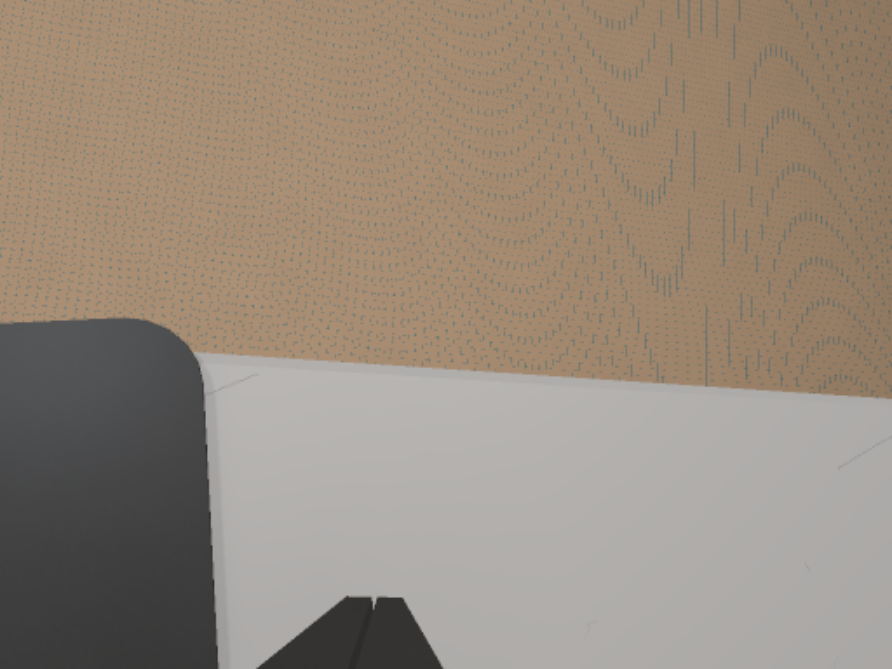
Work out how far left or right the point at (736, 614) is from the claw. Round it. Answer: right by 7 cm
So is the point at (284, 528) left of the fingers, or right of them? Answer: left
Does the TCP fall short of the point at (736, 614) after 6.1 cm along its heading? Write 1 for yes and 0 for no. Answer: 0
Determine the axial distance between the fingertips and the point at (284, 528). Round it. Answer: 1 cm
